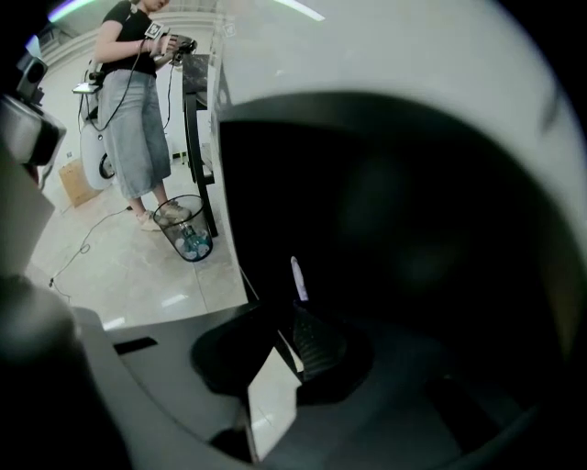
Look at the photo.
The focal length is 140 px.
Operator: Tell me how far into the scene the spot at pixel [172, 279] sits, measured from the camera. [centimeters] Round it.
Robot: 54
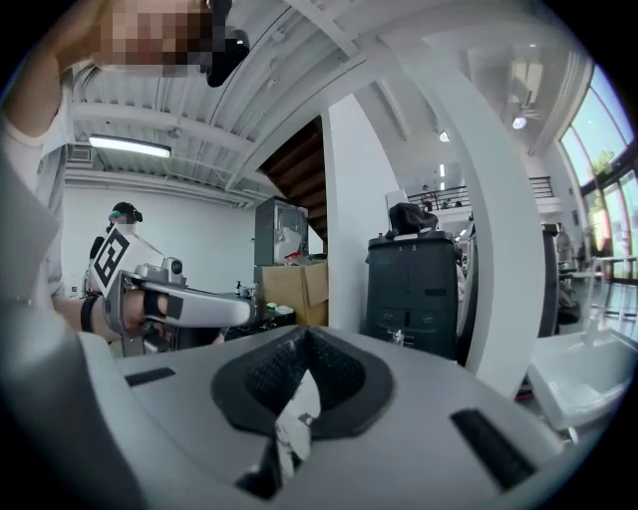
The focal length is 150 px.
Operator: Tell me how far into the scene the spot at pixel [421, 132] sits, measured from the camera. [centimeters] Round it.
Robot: 343
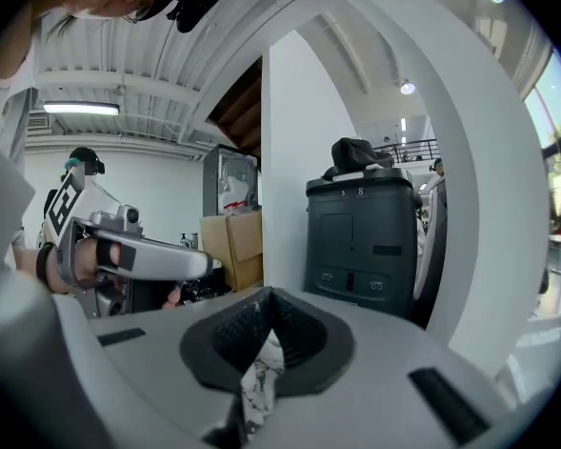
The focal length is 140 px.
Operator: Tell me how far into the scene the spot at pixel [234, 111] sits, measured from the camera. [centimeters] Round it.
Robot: 161
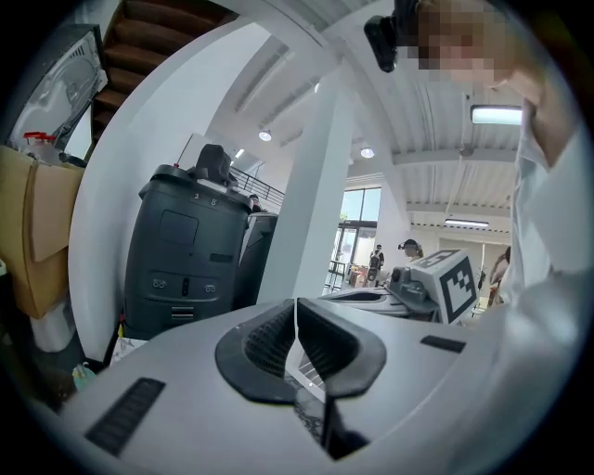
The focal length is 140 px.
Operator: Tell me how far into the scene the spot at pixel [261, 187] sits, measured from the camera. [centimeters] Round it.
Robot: 631
